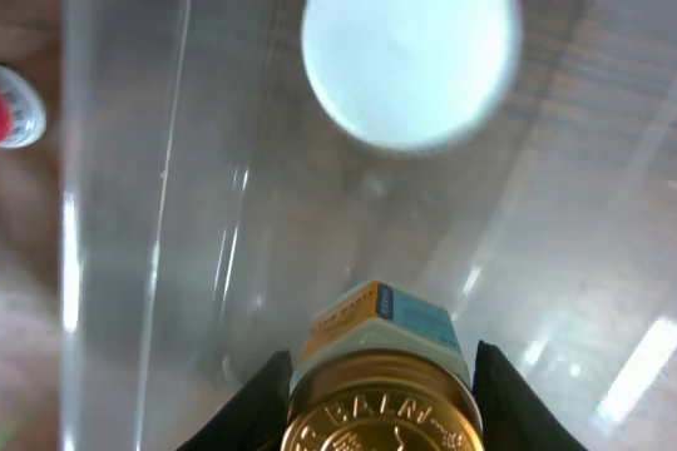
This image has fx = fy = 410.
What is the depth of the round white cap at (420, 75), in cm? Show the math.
Actual size ≈ 8.3 cm
Edges: (307, 75), (512, 75)
Apparent size = 512 − 307 = 205 px
Depth = focal length × actual size / apparent size = 410 × 8.3 / 205 = 16.6 cm
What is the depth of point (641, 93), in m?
0.161
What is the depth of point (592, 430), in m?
0.225
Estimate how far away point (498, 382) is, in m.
0.072
